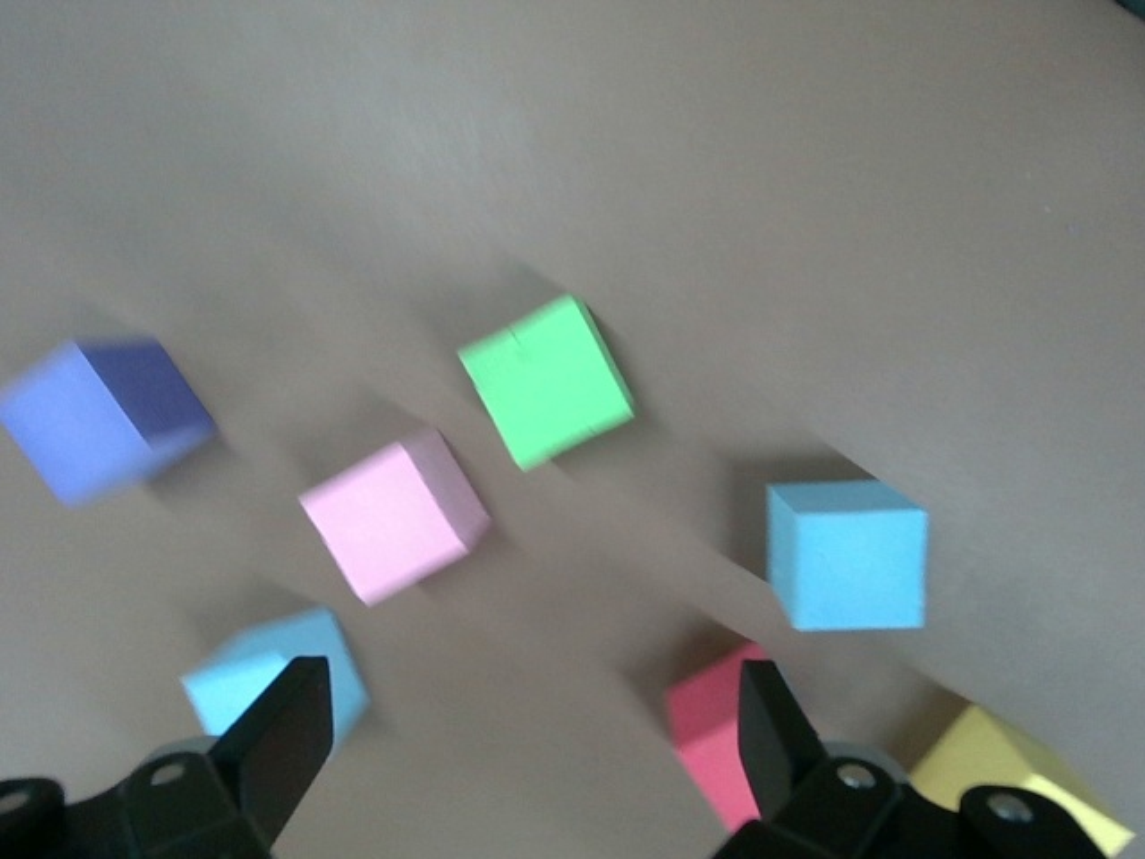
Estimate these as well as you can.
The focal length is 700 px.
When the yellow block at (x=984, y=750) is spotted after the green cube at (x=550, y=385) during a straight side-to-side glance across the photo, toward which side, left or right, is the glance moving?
right
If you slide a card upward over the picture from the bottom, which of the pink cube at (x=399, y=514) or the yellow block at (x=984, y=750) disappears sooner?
the yellow block
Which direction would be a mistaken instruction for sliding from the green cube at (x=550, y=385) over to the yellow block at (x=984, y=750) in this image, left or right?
left
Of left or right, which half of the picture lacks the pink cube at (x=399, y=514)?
right
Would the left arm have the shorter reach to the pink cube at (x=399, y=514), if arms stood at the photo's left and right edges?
yes
